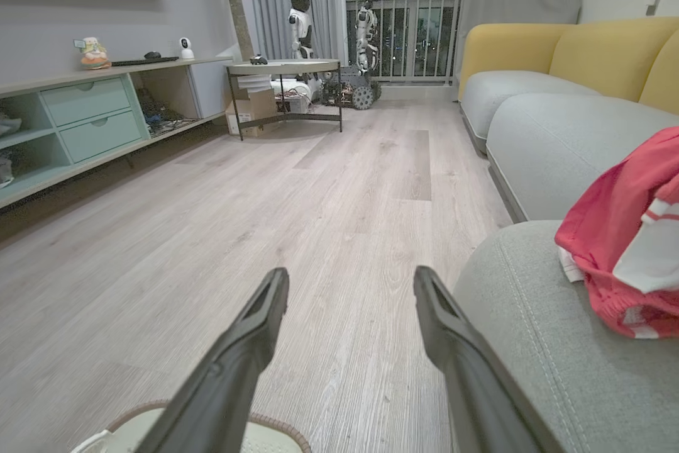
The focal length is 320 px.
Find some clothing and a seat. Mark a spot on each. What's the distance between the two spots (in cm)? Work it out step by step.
Clothing: pixel (654, 233), depth ≈ 23.4 cm
Seat: pixel (627, 394), depth ≈ 23.4 cm
Difference across the image ≈ 12.4 cm
Depth difference = 23.4 - 23.4 = 0.0 cm
Distance = √(difference across the image² + depth difference²) = √(12.4² + 0.0²) = 12.4 cm
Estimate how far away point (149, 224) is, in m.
1.25
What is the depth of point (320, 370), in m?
0.67
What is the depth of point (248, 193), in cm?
148.5
